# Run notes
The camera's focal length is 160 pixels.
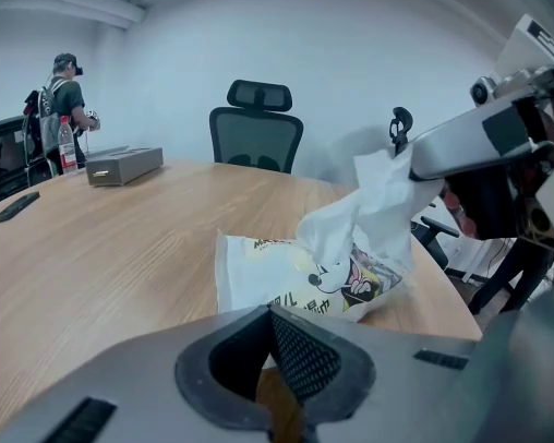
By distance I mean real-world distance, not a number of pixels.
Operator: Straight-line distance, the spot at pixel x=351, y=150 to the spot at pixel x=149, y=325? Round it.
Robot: 144 centimeters.
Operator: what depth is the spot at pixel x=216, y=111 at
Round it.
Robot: 77 centimeters.
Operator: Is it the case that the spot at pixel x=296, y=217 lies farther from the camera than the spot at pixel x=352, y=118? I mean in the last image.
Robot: No.
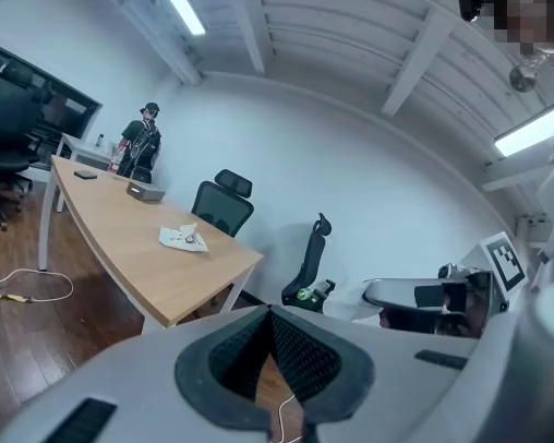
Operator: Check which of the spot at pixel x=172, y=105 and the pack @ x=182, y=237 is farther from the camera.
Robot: The spot at pixel x=172, y=105.
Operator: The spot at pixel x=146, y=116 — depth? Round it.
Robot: 136 centimeters.
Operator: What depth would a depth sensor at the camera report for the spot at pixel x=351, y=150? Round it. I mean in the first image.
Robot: 119 centimeters.
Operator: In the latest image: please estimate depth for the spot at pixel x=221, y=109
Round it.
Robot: 196 centimeters.
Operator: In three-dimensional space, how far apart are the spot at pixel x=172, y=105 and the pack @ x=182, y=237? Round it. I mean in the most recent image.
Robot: 285 centimeters.
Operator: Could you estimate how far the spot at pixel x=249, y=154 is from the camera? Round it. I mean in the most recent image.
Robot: 187 centimeters.
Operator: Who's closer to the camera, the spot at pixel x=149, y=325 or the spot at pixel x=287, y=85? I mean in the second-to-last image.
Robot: The spot at pixel x=149, y=325.
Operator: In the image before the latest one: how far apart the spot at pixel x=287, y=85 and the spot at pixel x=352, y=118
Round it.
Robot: 55 centimeters.
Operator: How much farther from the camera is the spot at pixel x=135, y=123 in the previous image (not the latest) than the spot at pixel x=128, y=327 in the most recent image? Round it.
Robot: 65 centimeters.
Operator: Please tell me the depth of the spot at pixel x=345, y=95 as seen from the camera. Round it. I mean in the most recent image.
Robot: 163 centimeters.
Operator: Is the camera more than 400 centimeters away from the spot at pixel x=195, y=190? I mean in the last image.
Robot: No.
